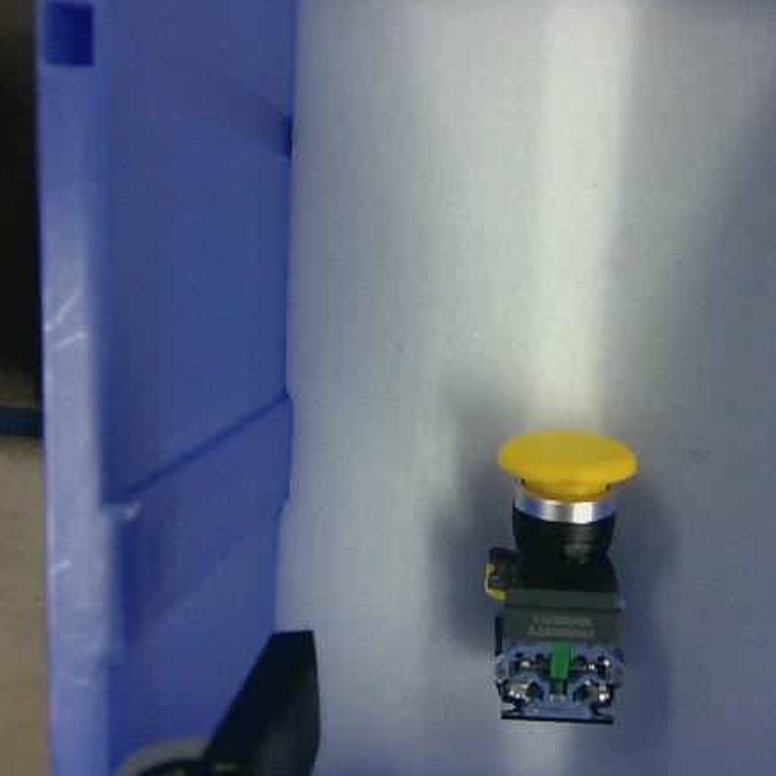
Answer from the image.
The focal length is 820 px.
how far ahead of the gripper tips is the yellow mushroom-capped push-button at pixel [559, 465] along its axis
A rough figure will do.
approximately 7 centimeters
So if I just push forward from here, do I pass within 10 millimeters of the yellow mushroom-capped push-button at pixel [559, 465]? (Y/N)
N
